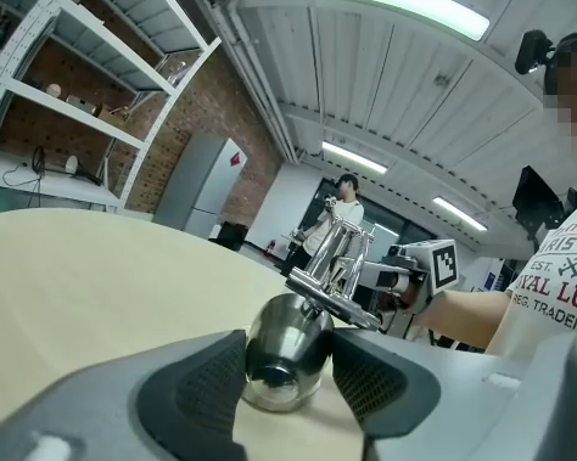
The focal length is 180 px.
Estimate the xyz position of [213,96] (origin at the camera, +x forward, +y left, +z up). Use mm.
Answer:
(1915, 908, 1669)

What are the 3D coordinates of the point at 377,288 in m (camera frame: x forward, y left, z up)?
(0.205, -0.110, -0.070)

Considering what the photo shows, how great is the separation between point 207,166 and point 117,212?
1032 mm

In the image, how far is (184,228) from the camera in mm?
1791

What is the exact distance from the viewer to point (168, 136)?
1.666 m

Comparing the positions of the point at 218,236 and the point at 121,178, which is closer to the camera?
the point at 121,178

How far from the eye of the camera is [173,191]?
185.1 centimetres

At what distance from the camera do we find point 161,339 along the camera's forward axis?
0.606 feet

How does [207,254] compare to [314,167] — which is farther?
[314,167]

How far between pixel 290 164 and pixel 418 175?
3.086 m

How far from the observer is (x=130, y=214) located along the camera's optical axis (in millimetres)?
1626

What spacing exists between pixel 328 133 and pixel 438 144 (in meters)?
1.935

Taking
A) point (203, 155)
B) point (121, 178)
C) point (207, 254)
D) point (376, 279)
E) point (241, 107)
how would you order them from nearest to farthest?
point (376, 279), point (207, 254), point (121, 178), point (203, 155), point (241, 107)

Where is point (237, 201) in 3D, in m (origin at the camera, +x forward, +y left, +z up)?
(3.662, 1.028, 0.605)

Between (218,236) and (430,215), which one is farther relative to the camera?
(430,215)

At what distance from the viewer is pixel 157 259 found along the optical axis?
0.381 metres

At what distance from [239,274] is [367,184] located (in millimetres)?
4597

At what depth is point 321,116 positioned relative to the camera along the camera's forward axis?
259.6 cm

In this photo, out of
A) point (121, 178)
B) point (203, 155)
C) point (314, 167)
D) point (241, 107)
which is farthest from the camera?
point (314, 167)

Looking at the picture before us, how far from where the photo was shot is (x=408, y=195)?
387.9 cm

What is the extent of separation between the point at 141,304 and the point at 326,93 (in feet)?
9.839

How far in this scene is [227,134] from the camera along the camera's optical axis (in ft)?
8.152

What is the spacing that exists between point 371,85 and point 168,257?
2561 millimetres
